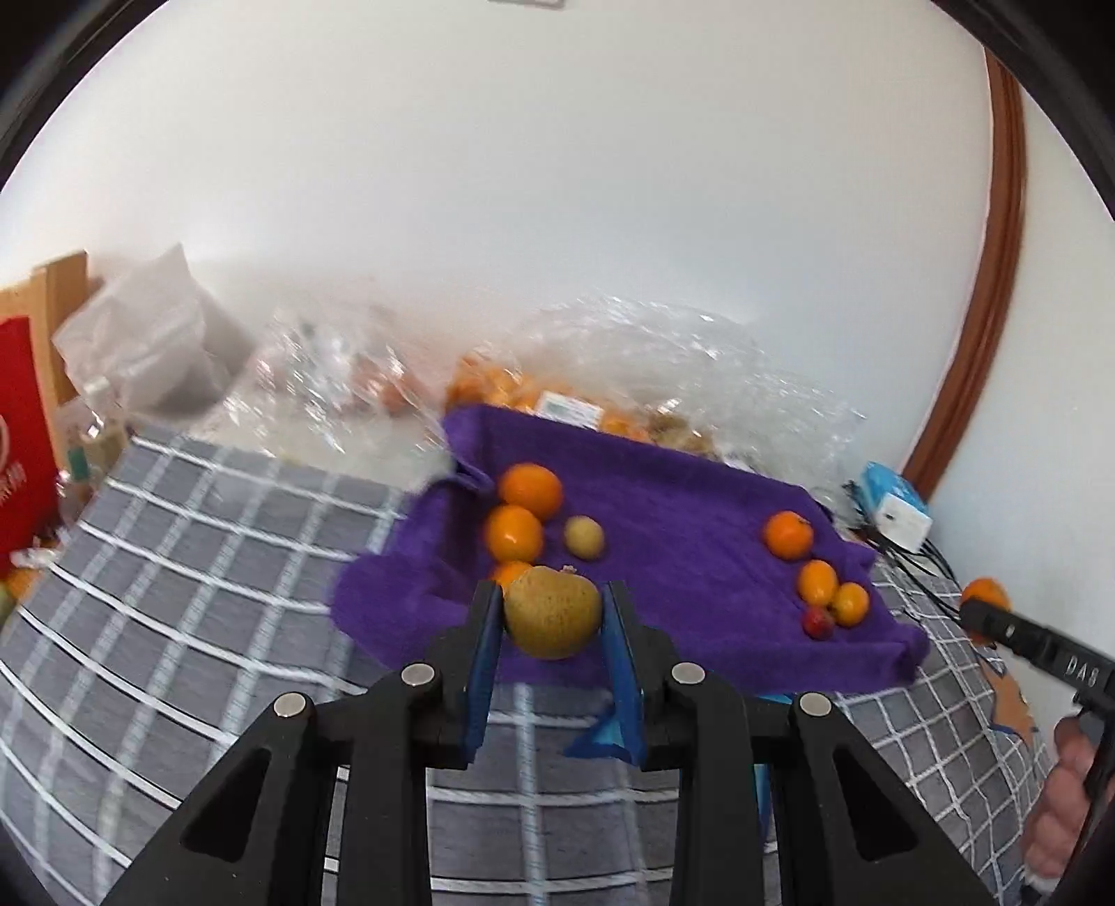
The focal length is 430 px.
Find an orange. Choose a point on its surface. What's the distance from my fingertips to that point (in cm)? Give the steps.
Where the fingertips would meet: pixel (551, 596), depth ~ 13.1 cm
Orange: pixel (513, 530), depth ~ 23.1 cm
Forward = object depth - fingertip depth = 23.1 - 13.1 = 10.0 cm
Right of the fingertips ~ -2.1 cm
Down from the fingertips ~ -1.0 cm
Total distance = sqrt(forward**2 + right**2 + down**2) = sqrt(10.0**2 + (-2.1)**2 + (-1.0)**2) = 10.3 cm
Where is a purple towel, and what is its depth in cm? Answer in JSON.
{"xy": [683, 520], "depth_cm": 33.3}
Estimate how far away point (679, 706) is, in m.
0.071
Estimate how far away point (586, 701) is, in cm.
18.5
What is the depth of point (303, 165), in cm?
33.1
